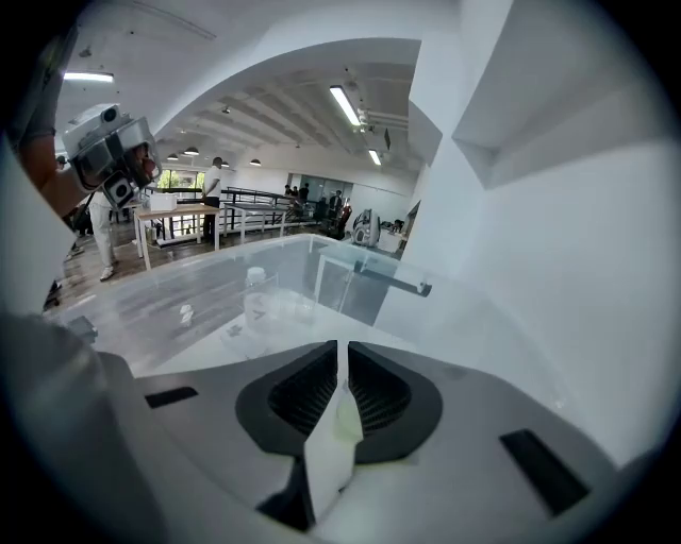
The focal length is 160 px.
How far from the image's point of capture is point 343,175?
483.7cm

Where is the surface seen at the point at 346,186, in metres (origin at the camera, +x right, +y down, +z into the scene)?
(0.121, -2.704, 4.988)

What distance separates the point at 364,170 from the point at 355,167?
0.976ft

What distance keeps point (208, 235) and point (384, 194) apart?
5.061 metres

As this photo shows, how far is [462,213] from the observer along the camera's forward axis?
47.1 cm

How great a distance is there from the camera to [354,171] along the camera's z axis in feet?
15.635

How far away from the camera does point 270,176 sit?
4867 mm

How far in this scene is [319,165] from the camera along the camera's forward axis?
15.540 feet

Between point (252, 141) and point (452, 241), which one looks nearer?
point (452, 241)

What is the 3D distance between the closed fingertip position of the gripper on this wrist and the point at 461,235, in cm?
60.1

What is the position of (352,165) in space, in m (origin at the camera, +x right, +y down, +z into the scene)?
(0.327, -3.346, 4.694)

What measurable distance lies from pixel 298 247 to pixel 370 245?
56.72 inches

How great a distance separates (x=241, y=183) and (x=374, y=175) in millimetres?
4798

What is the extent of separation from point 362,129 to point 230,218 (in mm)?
3690

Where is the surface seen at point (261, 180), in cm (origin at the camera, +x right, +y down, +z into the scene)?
(-289.5, -310.7, 490.1)

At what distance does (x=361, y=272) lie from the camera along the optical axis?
1.209ft

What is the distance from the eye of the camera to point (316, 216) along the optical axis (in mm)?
5369

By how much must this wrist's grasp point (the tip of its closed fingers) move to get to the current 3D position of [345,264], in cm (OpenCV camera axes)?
(1.3, -6.1, 26.4)

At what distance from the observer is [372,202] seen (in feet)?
16.622

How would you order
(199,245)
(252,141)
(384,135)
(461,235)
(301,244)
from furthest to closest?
(252,141), (384,135), (199,245), (461,235), (301,244)

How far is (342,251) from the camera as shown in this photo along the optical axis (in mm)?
354

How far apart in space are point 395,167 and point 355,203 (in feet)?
5.925

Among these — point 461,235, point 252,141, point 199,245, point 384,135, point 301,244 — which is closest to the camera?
point 301,244

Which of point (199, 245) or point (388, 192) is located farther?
point (388, 192)

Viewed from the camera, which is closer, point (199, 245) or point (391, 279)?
point (391, 279)

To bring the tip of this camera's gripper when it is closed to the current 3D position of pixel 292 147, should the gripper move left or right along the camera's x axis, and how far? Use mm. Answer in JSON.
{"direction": "left", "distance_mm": 1709}
